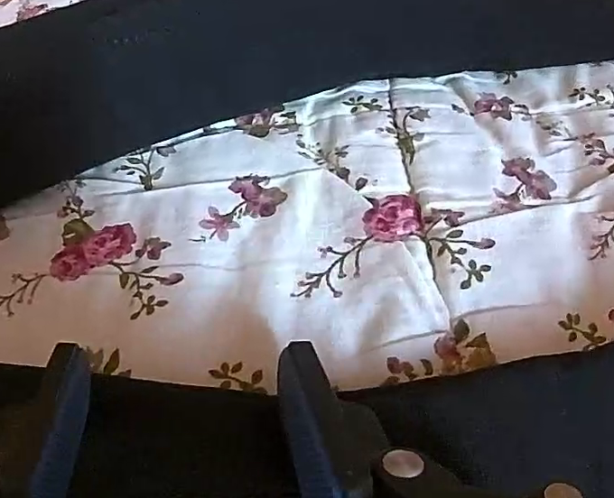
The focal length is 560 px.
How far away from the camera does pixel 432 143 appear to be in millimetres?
179

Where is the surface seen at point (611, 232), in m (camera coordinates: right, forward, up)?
(0.092, 0.148, 0.003)

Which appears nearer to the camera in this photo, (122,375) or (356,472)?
(356,472)

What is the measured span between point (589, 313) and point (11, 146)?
18.1cm

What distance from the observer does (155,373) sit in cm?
13.1

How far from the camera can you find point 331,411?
9.6cm

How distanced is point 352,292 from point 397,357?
0.073ft

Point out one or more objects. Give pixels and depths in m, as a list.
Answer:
- black pants (41, 115): 0.160 m

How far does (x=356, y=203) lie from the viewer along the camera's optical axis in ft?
0.534

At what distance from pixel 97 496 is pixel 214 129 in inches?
5.25

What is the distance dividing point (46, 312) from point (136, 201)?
4.8 cm

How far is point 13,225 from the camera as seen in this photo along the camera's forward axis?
0.174 meters

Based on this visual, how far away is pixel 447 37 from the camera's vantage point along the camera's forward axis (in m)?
0.189

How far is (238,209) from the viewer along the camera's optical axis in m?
0.166

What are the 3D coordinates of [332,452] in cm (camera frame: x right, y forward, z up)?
(0.5, 8.5, -3.2)

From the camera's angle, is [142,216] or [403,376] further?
[142,216]

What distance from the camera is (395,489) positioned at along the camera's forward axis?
76mm

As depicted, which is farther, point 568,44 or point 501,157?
point 568,44
